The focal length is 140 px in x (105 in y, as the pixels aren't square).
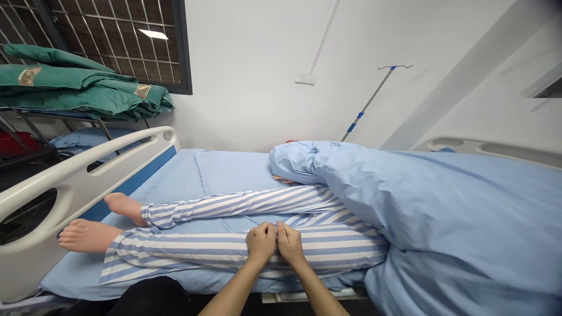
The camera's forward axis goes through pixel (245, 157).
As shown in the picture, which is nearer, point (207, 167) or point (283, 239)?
point (283, 239)

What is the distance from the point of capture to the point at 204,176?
744mm

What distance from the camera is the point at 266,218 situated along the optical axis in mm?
544

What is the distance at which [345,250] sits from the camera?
366 millimetres

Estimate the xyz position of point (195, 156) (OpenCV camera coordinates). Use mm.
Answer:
(-353, -12, 953)

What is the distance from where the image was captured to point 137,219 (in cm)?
43.4

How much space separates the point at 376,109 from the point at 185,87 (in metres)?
1.64

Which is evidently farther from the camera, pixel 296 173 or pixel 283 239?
pixel 296 173

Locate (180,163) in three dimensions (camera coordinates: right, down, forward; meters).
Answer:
(-0.414, 0.047, 0.859)

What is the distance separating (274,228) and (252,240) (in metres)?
0.07

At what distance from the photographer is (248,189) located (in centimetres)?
66.6

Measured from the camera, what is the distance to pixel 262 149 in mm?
1390

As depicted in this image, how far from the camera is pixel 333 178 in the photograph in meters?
0.48

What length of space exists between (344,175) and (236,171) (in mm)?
522

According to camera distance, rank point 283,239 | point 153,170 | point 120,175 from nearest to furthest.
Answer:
point 283,239 < point 120,175 < point 153,170

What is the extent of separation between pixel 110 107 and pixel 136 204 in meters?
0.74

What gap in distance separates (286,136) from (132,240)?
1.34m

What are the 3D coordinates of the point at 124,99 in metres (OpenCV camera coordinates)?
(-0.750, -0.469, 0.836)

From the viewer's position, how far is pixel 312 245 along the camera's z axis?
38.2 centimetres

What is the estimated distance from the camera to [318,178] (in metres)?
0.60

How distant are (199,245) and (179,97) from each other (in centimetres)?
142.4

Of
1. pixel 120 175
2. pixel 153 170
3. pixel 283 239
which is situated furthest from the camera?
pixel 153 170
